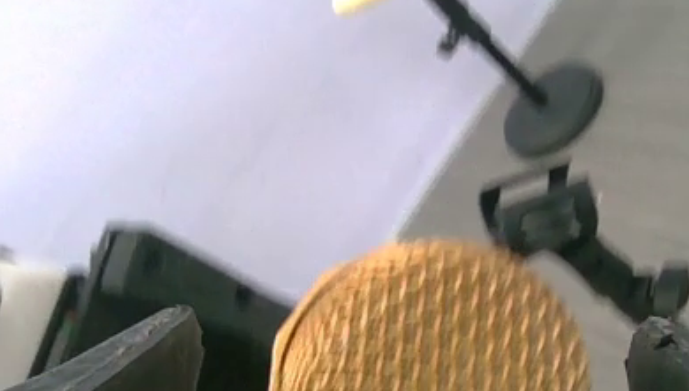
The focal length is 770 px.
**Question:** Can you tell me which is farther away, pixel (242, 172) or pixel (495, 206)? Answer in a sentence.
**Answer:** That would be pixel (242, 172).

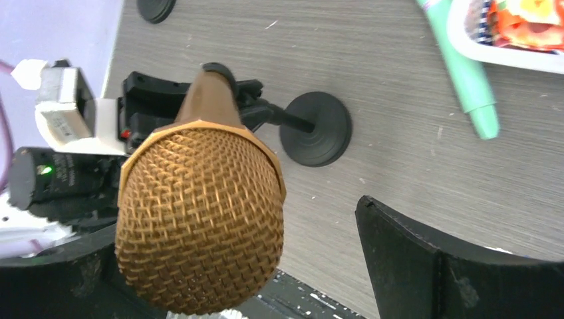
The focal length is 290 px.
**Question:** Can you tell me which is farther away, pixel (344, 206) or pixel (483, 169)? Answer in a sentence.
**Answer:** That would be pixel (344, 206).

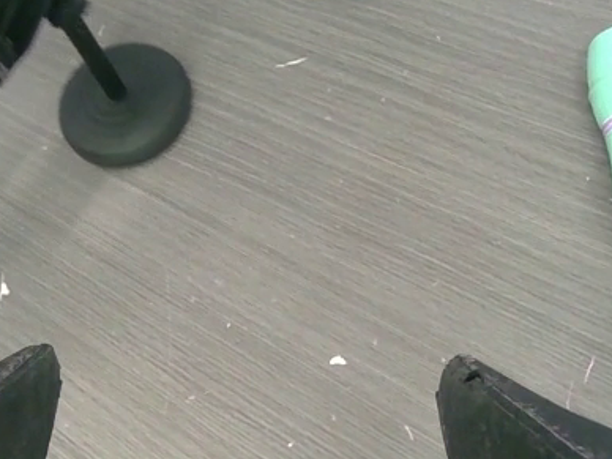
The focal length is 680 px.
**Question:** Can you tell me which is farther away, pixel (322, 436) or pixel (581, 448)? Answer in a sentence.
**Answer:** That would be pixel (322, 436).

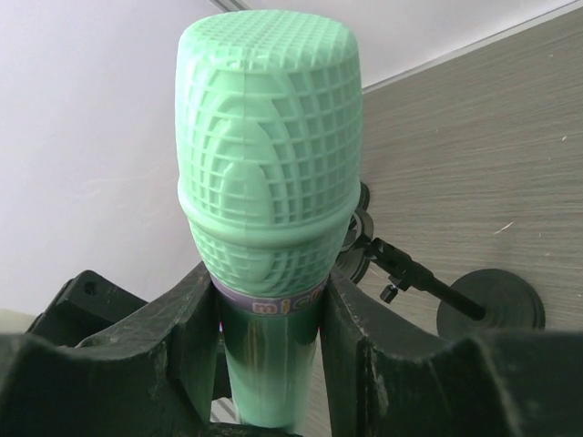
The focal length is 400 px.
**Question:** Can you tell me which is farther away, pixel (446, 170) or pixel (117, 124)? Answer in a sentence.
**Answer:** That would be pixel (117, 124).

